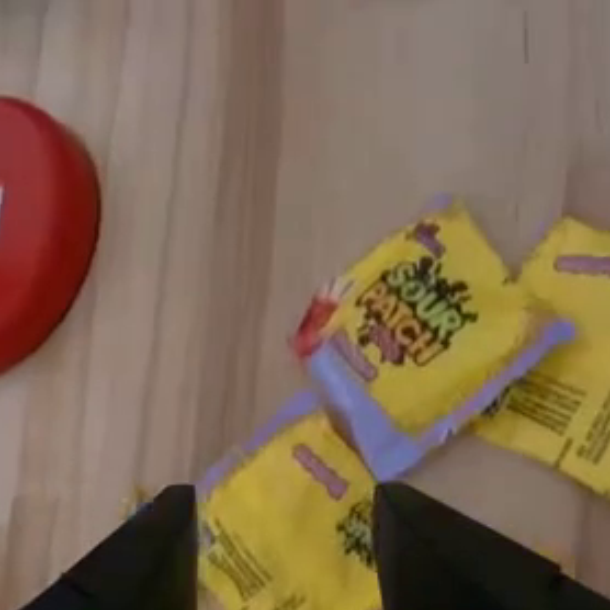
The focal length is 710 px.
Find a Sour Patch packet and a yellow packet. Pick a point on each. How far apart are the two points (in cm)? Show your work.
Sour Patch packet: pixel (418, 334), depth ~ 24.2 cm
Yellow packet: pixel (286, 567), depth ~ 25.0 cm
Gap across the image ~ 9.2 cm
Depth gap = 25.0 - 24.2 = 0.8 cm
Total distance = sqrt(gap across the image**2 + depth gap**2) = sqrt(9.2**2 + 0.8**2) = 9.2 cm
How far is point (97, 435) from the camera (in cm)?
31.3
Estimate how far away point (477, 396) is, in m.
0.231
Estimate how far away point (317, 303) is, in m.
0.276
